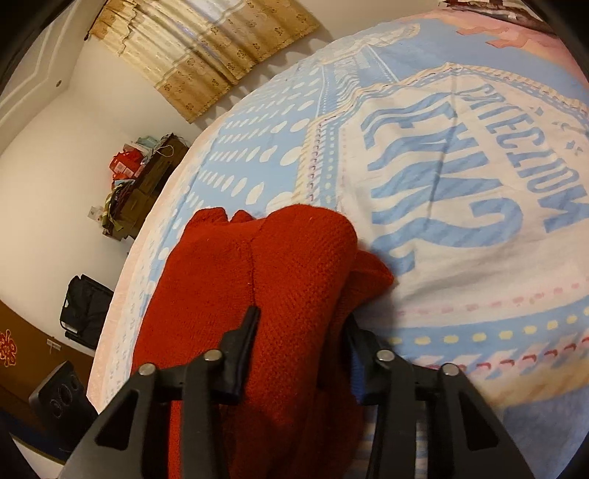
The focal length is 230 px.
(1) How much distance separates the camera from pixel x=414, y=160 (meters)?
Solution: 0.133 meters.
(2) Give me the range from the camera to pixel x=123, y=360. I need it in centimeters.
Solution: 32.3 centimeters.
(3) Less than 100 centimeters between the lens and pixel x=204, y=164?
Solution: Yep.
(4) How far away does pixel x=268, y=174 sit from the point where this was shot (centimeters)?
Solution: 24.6 centimeters.
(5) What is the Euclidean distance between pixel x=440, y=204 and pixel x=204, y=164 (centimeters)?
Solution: 57.7 centimeters.
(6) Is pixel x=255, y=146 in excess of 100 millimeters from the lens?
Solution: Yep.
